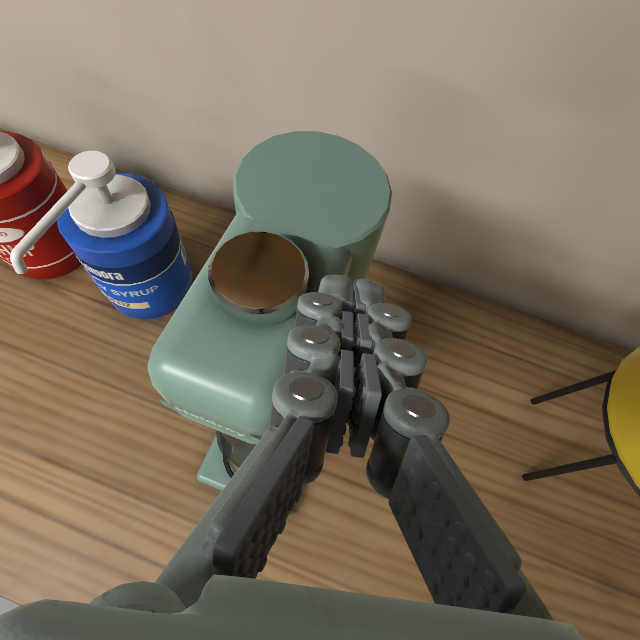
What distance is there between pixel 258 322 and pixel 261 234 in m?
0.05

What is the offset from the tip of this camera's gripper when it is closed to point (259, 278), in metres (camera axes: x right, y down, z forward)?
(-0.041, -0.022, 0.055)

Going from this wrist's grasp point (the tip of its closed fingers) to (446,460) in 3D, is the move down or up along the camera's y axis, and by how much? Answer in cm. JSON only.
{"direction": "down", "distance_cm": 2.7}

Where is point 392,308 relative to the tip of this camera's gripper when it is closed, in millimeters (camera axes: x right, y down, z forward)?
(14, -5, -13)

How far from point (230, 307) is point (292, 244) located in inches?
1.92

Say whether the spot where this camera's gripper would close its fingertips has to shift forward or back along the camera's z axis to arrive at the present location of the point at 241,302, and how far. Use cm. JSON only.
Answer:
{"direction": "forward", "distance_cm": 4.7}

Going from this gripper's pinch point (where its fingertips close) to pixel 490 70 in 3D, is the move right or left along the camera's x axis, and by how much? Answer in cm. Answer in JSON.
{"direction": "right", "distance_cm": 16.2}

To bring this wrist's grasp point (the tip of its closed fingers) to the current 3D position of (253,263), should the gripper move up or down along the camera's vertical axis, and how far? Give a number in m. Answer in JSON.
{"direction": "up", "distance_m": 0.030}

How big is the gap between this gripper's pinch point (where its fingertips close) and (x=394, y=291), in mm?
549

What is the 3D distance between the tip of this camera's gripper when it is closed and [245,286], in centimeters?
7.3

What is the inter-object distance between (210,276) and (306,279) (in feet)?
0.16

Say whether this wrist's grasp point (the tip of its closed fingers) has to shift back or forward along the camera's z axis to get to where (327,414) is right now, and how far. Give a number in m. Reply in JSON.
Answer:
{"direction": "back", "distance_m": 0.061}

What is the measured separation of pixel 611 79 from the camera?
37.9 centimetres

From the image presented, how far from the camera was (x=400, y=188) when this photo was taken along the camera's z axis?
22.38 inches

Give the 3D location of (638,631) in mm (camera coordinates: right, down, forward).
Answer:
(387, 378, 489)

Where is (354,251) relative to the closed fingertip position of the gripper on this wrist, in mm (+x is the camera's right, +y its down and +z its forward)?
(11, -44, 103)

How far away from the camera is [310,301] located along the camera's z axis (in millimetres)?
132

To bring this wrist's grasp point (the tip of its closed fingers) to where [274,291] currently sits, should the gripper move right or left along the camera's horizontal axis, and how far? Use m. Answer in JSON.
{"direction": "left", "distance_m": 0.033}

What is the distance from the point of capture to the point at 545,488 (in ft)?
1.83

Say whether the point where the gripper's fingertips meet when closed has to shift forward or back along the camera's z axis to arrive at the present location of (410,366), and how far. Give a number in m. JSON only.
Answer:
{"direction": "back", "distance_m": 0.042}
